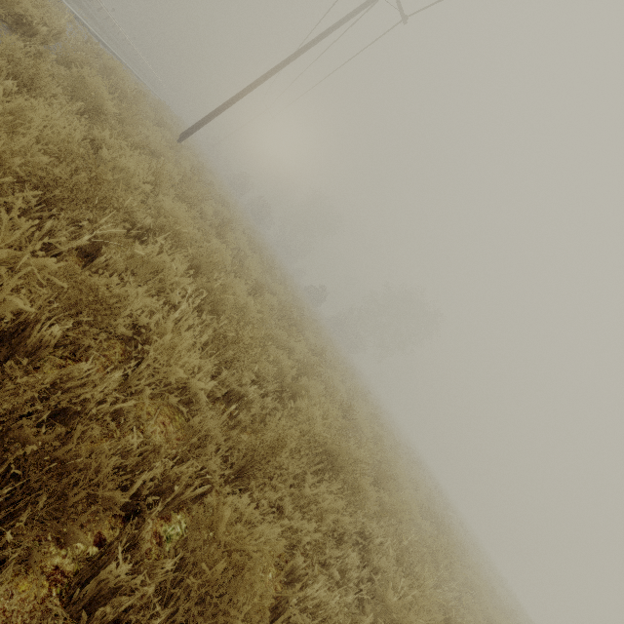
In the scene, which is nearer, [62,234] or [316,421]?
[62,234]

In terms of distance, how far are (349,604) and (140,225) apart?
474 centimetres

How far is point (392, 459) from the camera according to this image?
842 centimetres

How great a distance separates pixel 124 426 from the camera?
6.63 feet

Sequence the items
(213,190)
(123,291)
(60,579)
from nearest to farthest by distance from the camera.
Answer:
(60,579) → (123,291) → (213,190)

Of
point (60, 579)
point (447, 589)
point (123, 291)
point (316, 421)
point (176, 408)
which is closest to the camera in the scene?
point (60, 579)

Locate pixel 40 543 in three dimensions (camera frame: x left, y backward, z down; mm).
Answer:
(1138, -1308, 970)

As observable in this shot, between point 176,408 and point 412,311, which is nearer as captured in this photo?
point 176,408

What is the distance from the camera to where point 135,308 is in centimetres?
230

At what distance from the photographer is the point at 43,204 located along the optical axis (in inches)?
92.5

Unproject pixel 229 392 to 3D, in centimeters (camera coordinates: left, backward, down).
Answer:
(88, -335, 86)

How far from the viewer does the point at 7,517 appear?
1.19 meters

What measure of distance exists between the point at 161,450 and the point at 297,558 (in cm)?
161

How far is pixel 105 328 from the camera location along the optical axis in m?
2.39

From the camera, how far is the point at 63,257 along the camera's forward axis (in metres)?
2.23

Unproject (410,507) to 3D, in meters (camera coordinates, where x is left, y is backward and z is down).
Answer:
(-2.25, -7.11, 4.45)

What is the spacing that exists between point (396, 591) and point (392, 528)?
5.68 feet

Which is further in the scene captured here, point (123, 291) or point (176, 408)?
point (176, 408)

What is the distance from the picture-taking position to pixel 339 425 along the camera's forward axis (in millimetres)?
5168

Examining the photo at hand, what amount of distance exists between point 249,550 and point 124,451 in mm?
936
